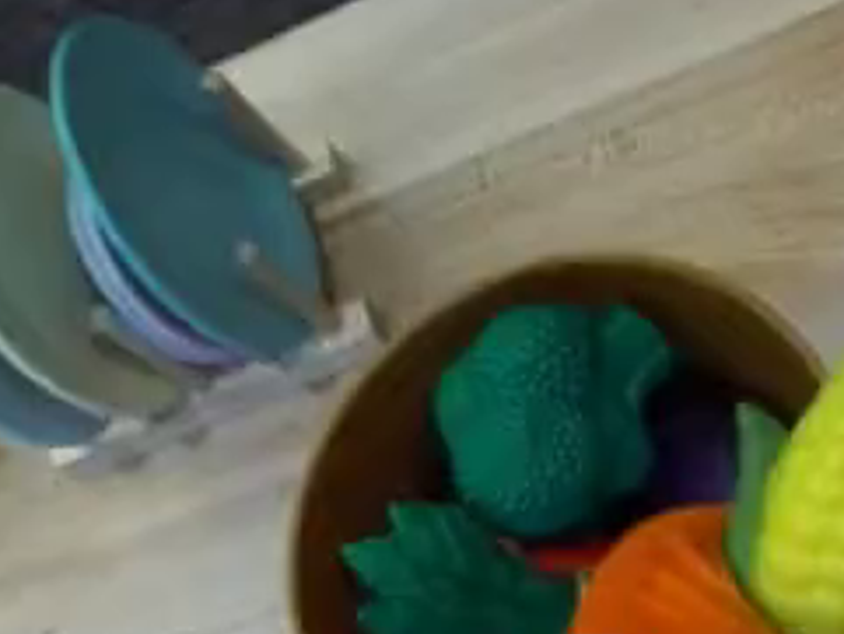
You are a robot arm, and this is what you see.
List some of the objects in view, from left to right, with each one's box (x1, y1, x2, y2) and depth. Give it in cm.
1. plate: [49, 18, 322, 361]; 37.7 cm
2. plate: [67, 186, 238, 368]; 38.5 cm
3. green toy broccoli: [434, 305, 672, 539]; 29.1 cm

